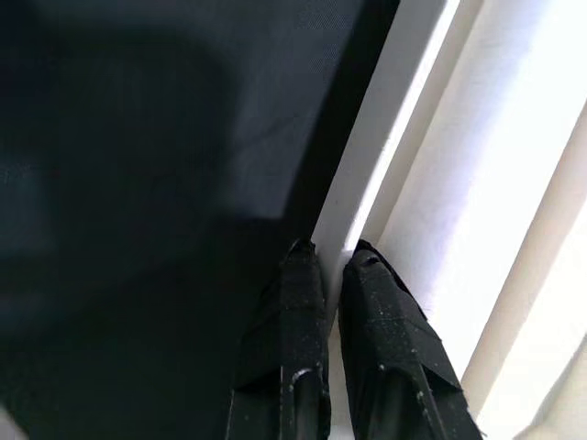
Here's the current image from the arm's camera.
- Between pixel x=449, y=231 and pixel x=268, y=130, what's closest to the camera?
= pixel x=449, y=231
- Need depth of pixel x=357, y=280 from the camera. Answer in cm. Leave out the unit.
= 7.5
- Depth reading at pixel x=338, y=279 (cm)? Leave out the unit.
= 8.3
- Which sits closer to the camera, pixel x=372, y=396 or pixel x=198, y=167, in this frame?
= pixel x=372, y=396
- From this vantage point, how far off is pixel x=452, y=251 (cm)? Leave out the unit.
= 9.3
